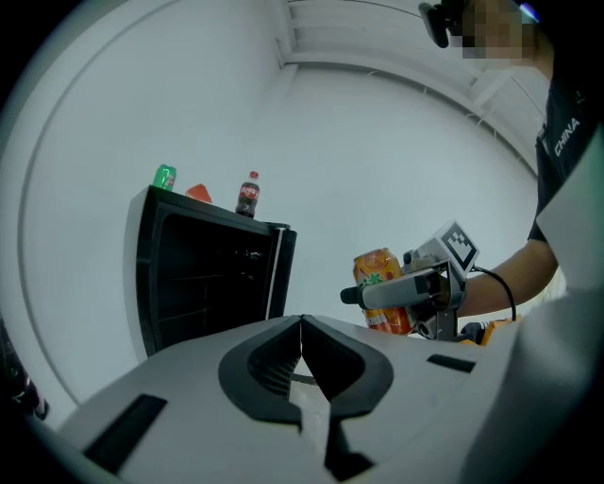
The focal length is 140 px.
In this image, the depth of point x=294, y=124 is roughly 90.1 cm.
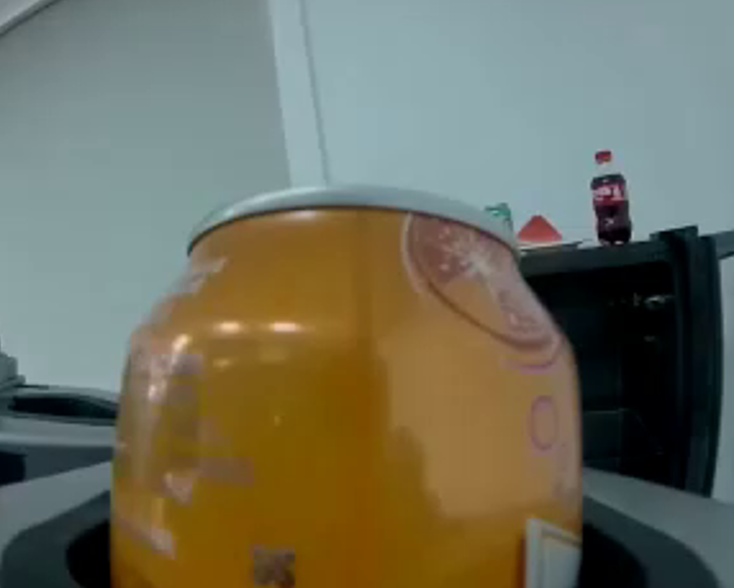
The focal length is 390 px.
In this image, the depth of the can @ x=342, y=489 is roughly 6.0 cm.
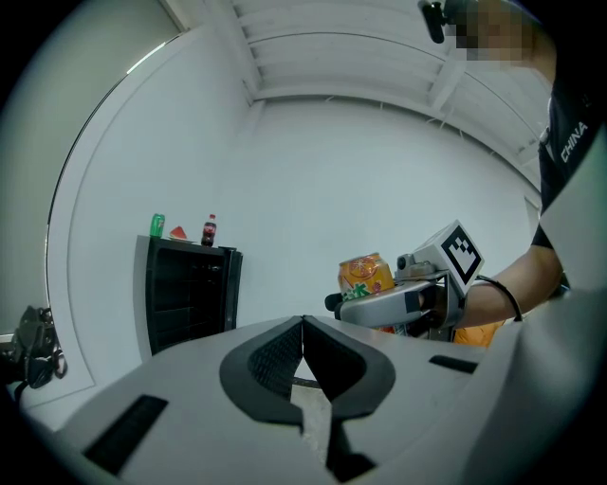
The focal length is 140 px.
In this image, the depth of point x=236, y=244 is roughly 108.7 cm.
